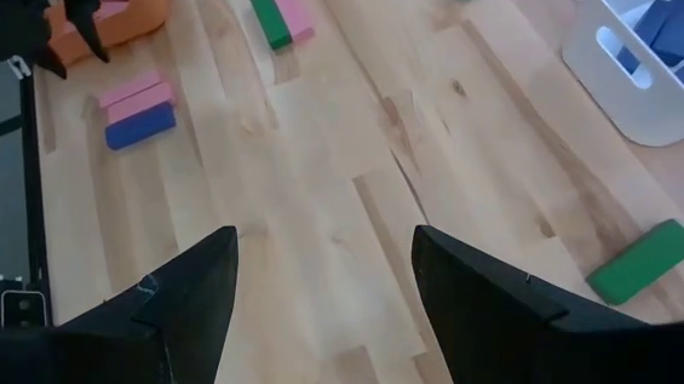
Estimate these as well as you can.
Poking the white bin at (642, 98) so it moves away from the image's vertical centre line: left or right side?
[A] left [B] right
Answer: A
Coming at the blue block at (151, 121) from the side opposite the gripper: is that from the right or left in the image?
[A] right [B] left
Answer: B
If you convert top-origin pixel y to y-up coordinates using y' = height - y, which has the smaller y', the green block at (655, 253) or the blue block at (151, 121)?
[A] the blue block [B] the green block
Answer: B
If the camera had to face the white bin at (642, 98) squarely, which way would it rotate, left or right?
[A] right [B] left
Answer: A
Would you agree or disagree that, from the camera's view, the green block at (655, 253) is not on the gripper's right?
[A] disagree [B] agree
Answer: A
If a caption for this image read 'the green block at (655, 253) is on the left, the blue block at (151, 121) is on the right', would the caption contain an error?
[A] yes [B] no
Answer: A
